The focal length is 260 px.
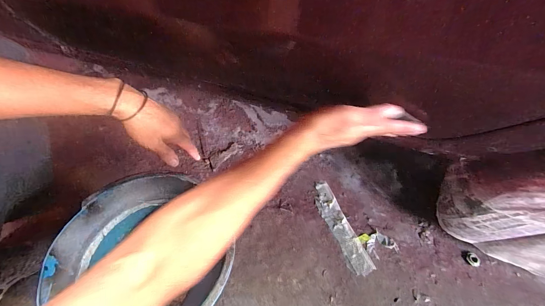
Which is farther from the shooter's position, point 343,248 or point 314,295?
point 343,248

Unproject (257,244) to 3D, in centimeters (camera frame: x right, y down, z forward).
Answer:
(-3.6, 22.6, 63.8)

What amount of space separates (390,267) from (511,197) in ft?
0.991

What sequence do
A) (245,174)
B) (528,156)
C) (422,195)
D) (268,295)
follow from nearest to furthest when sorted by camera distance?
(245,174) < (528,156) < (268,295) < (422,195)

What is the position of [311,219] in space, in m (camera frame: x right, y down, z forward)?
(0.102, 0.175, 0.679)

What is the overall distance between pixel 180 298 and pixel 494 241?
657mm

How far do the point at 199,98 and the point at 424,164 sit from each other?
2.368 feet

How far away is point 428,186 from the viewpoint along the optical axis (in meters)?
0.713

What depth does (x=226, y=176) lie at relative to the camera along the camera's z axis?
1.041 feet

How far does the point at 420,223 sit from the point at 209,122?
2.202 feet

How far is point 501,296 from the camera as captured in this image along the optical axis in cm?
59.0

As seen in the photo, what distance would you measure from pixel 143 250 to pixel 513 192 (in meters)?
0.546

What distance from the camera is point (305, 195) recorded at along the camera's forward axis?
720 mm

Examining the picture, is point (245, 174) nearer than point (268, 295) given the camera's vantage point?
Yes

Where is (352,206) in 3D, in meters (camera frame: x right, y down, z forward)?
(0.219, 0.146, 0.709)

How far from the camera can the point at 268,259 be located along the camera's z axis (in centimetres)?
62.1

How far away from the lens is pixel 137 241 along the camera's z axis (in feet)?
0.888

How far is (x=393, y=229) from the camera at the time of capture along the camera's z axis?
67.7 cm

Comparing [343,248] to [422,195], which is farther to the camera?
[422,195]

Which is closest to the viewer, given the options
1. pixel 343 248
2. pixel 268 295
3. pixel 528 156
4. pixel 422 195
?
pixel 528 156

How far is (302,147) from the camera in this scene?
0.335 m

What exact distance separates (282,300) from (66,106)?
1.751 ft

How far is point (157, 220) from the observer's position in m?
0.286
